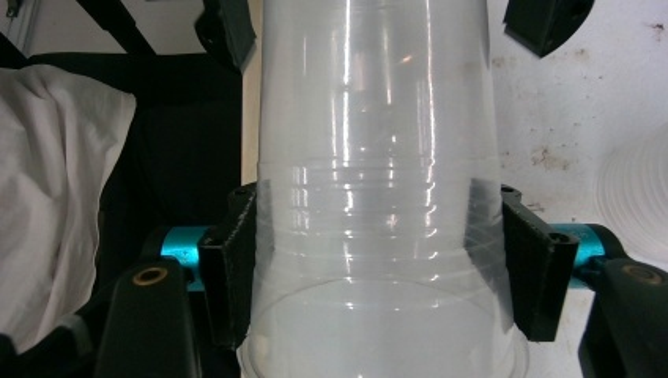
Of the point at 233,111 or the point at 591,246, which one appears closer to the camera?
the point at 591,246

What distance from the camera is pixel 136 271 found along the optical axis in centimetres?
6.2

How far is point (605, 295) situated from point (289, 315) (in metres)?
0.061

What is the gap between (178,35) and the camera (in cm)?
102.8

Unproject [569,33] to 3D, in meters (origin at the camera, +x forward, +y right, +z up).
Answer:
(0.082, 0.057, 0.037)

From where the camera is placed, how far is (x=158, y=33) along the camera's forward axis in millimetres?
1035

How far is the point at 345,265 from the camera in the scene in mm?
73

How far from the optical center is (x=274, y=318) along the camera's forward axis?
0.260 feet

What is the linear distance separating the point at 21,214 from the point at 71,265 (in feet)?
0.195

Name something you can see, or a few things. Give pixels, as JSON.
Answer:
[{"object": "clear cup", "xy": [378, 237]}]

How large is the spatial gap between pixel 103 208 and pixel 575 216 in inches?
15.79

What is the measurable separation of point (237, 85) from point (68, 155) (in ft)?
0.754

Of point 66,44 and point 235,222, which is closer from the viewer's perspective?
point 235,222

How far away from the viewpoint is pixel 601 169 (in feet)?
0.645

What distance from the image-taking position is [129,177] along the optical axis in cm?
37.6

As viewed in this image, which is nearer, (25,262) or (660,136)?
(660,136)

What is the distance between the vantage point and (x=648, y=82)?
0.207 meters

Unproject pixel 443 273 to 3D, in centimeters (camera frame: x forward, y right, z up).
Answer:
(7.3, 2.3, -1.8)
